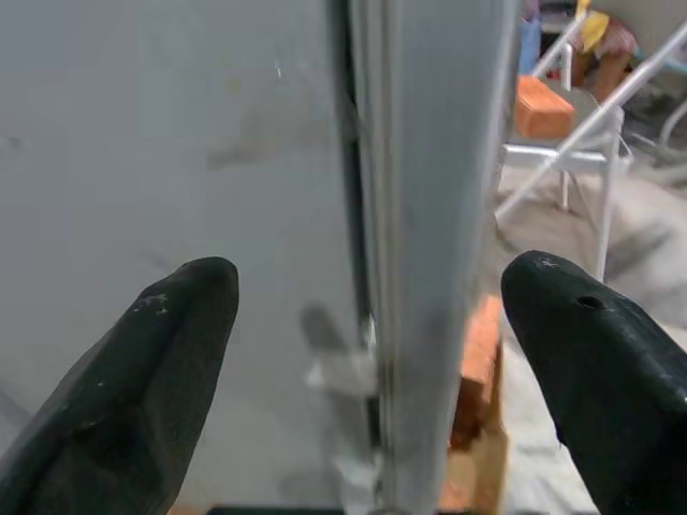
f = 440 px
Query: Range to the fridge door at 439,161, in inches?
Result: 5.0 inches.
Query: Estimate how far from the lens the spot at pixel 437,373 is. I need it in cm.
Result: I'd estimate 20.0 centimeters.
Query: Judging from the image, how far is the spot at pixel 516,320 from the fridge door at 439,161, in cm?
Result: ~5.2 centimeters
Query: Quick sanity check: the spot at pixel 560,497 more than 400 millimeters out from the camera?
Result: yes
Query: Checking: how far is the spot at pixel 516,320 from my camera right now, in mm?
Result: The spot at pixel 516,320 sits about 99 millimeters away.
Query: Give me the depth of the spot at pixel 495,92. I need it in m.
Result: The depth is 0.114 meters.
